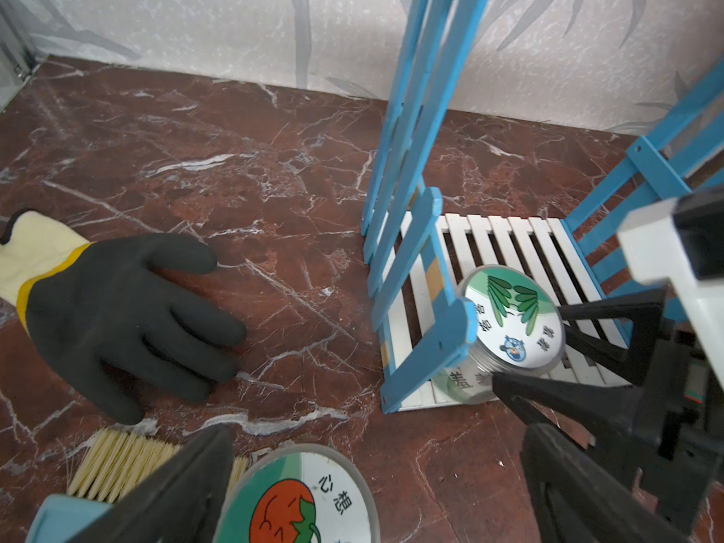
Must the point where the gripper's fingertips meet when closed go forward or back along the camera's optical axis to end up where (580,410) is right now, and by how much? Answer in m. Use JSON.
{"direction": "forward", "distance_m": 0.051}

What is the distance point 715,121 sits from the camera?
0.256 meters

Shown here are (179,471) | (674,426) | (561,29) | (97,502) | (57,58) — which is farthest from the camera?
(561,29)

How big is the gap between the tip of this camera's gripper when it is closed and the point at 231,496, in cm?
10.9

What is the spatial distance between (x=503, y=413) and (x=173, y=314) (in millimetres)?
310

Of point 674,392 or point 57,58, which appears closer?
point 674,392

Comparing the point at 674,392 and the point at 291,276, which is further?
the point at 291,276

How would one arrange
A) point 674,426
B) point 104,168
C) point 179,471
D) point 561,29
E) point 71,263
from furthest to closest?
point 561,29 → point 104,168 → point 71,263 → point 674,426 → point 179,471

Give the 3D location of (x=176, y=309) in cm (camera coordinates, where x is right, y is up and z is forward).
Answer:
(-15.6, -3.0, 26.5)

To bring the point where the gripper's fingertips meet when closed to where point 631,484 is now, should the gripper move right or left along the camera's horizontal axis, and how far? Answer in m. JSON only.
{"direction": "right", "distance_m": 0.120}

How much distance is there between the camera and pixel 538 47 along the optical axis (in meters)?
0.527

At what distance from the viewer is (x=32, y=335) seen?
0.234m

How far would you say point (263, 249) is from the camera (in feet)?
1.100

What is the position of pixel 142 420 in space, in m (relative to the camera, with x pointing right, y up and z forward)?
(-0.166, -0.106, 0.240)

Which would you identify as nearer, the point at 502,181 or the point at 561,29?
the point at 502,181

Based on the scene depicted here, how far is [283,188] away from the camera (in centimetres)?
38.6

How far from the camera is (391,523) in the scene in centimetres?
23.0

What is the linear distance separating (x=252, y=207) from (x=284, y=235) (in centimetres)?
5.4

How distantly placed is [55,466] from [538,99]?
82.1 cm

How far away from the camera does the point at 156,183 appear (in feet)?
1.172

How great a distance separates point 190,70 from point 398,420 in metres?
0.574

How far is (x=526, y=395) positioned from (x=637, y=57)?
0.730 metres

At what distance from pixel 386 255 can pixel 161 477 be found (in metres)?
0.214

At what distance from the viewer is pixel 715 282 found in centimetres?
11.8

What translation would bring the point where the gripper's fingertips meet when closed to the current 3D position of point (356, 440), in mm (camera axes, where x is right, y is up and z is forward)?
(-8, -82, 159)

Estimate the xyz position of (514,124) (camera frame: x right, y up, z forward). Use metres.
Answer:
(0.296, 0.266, 0.573)

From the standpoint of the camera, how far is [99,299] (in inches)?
10.13
